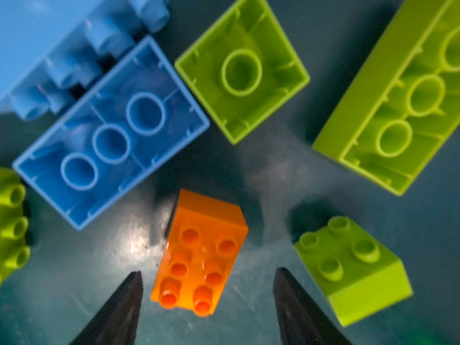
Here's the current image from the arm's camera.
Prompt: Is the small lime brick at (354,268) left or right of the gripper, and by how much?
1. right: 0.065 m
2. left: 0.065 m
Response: 1

